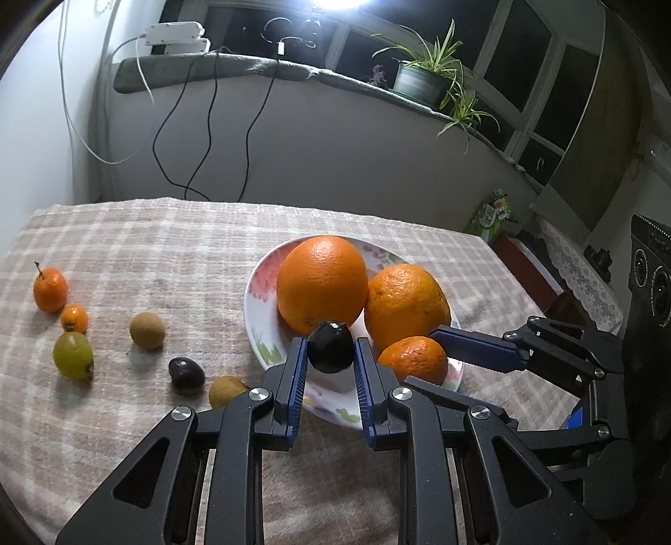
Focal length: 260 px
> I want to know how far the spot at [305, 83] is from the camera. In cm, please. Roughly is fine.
roughly 41 cm
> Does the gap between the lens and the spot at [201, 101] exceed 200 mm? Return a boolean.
true
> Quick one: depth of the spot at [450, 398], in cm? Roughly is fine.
roughly 9 cm
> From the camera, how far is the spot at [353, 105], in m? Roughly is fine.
roughly 0.47 m
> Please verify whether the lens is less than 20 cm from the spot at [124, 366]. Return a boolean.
true
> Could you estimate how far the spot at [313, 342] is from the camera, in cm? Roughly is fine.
roughly 12 cm
